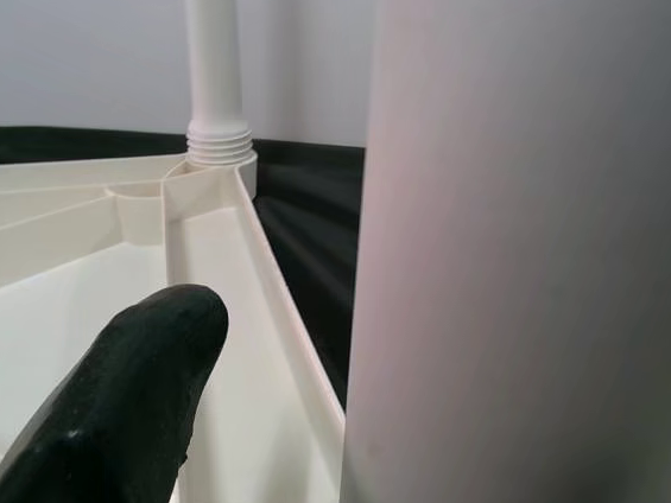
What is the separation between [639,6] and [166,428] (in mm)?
77

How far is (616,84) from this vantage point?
4.8 cm

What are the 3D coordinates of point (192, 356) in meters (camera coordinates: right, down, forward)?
(-0.024, 0.018, 0.080)

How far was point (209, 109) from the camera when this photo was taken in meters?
0.42

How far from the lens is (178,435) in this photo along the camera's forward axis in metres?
0.08

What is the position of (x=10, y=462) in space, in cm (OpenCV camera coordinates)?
(-4.4, 2.9, 6.4)

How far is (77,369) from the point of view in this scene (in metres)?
0.08

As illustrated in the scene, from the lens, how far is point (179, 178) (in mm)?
387

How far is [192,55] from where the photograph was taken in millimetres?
407

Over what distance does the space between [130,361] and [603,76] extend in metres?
0.07

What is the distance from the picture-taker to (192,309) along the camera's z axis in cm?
8.3

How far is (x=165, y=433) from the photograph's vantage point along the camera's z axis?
0.07m

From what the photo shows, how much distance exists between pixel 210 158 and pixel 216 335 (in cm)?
35.4

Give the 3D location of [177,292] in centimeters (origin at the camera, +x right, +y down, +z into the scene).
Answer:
(-2.9, 0.8, 8.8)

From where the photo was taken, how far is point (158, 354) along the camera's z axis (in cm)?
6.9
